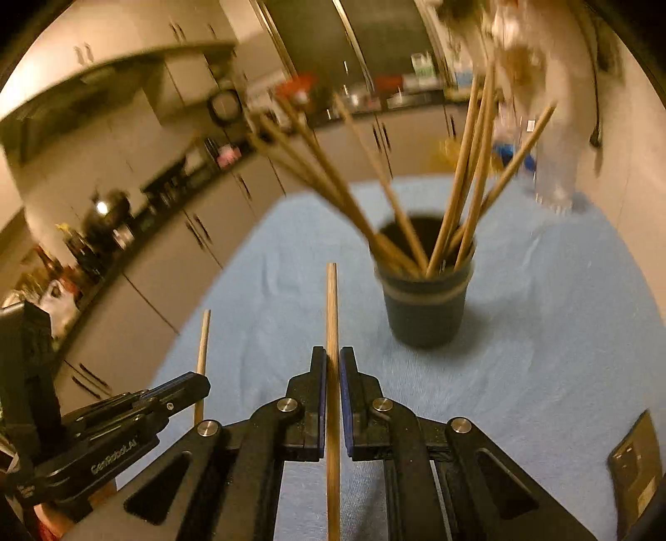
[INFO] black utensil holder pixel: (425,308)
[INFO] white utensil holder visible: no
